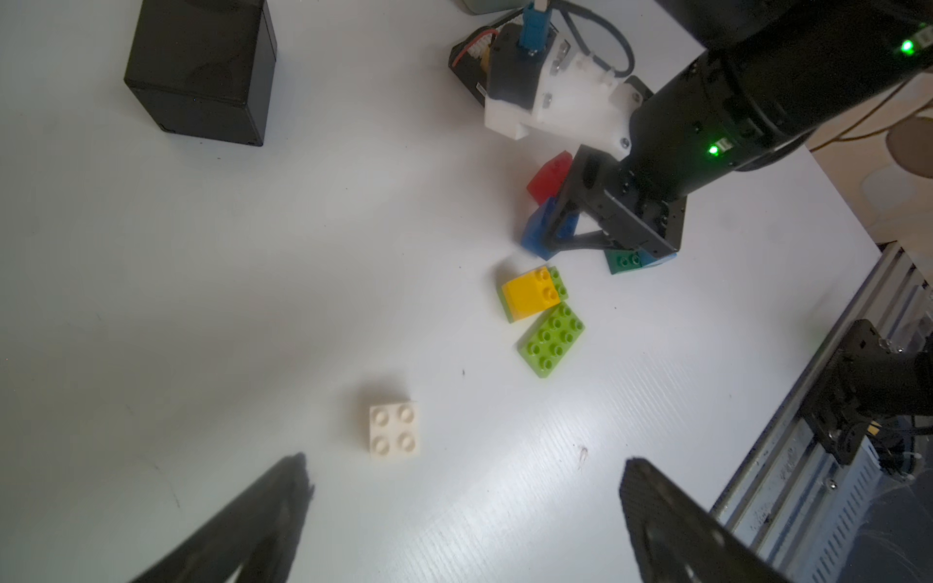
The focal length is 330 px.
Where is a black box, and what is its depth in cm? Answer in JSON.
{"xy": [202, 53], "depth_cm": 22.1}
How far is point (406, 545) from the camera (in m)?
0.224
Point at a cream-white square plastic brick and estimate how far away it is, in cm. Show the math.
Position in the image: (393, 436)
Edges: (369, 432), (417, 429)
Span in pixels = √((417 − 369)² + (432 − 429)²) = 48 px
True span ≈ 2.9 cm
Distance = focal length × true span / span in pixels = 330 × 2.9 / 48 = 19.9 cm
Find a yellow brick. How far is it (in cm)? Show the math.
Position in the image: (529, 294)
Edges: (507, 303), (553, 284)
Span in pixels = √((553 − 507)² + (303 − 284)²) = 50 px
True span ≈ 4.1 cm
Distance = focal length × true span / span in pixels = 330 × 4.1 / 50 = 27.1 cm
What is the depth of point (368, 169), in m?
0.286
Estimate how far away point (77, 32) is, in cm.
24.5
